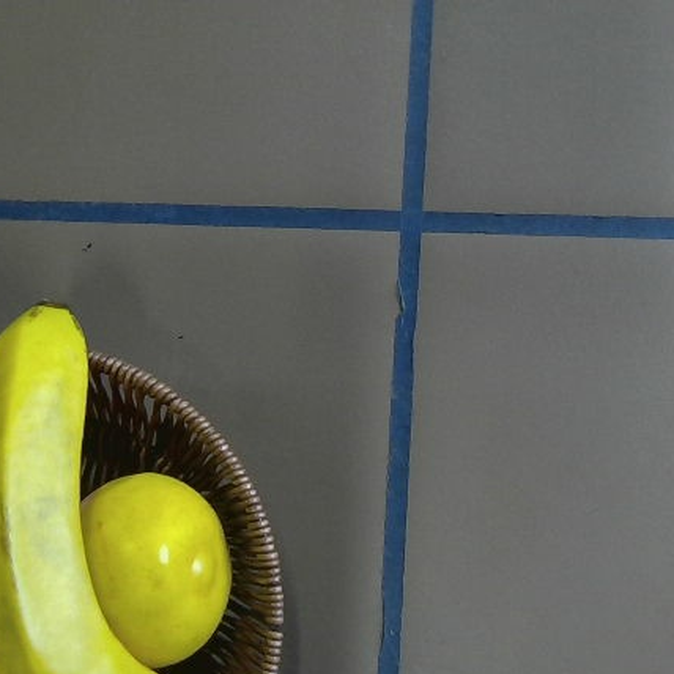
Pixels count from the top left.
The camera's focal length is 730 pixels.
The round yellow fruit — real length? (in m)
I'd say 0.076 m.
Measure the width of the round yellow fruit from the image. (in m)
That'd be about 0.054 m.
